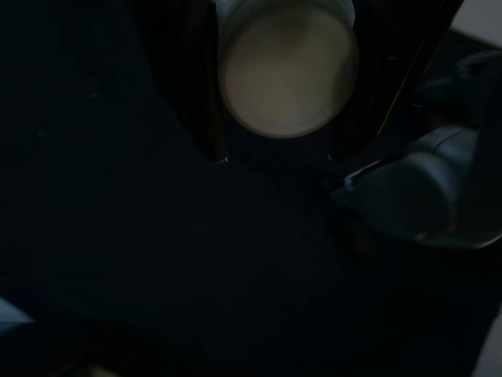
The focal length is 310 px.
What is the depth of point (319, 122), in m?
0.08
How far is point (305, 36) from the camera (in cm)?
6.9
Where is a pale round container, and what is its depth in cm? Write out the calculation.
Location: (286, 67)
Endpoints: (218, 69), (357, 69)
Size in pixels = 357 - 218 = 139 px
Actual size ≈ 3.4 cm
Depth = focal length · actual size / size in pixels = 310 · 3.4 / 139 = 7.6 cm
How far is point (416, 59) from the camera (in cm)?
6.5
